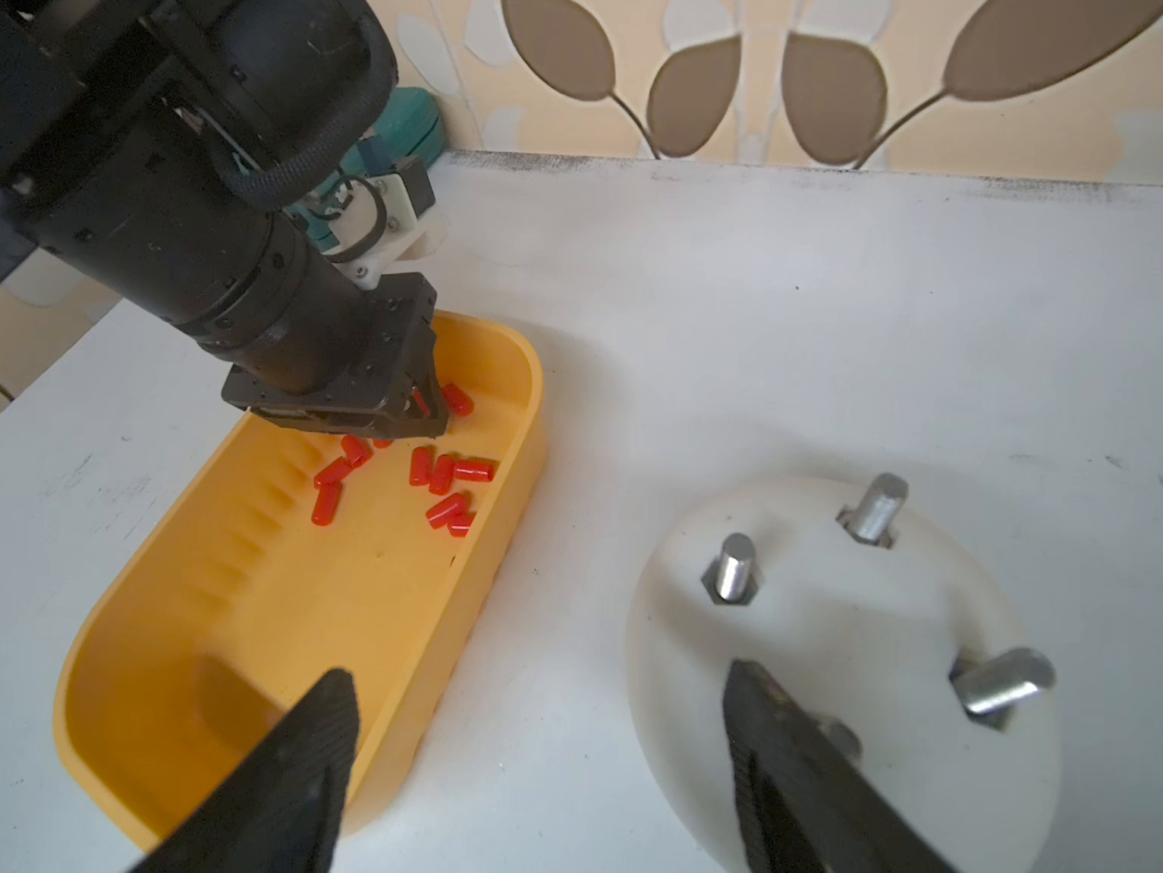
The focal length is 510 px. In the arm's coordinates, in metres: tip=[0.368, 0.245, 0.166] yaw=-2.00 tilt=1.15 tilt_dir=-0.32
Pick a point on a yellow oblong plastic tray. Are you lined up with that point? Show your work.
Yellow oblong plastic tray: at (250, 599)
Where the gripper would land if lowered straight down: (617, 780)
Gap right in the picture: about -0.209 m
Gap up in the picture: about 0.084 m
Picture right, in the arm's axes = (cos(yaw), sin(yaw)) = (cos(-2.00), sin(-2.00)) = (-0.416, -0.909)
Picture up, in the arm's axes = (-sin(yaw), cos(yaw)) = (0.909, -0.416)
Move = gap right * picture right + gap up * picture up = -0.209 * (-0.416, -0.909) + 0.084 * (0.909, -0.416) = (0.163, 0.155) m
Goal = tip + move = (0.368, 0.245) + (0.163, 0.155) = (0.531, 0.400) m
Distance to move = sqrt(0.163^2 + 0.155^2) = 0.225 m
Lined up (within 0.02 m)? 0.225 >= 0.02, so no
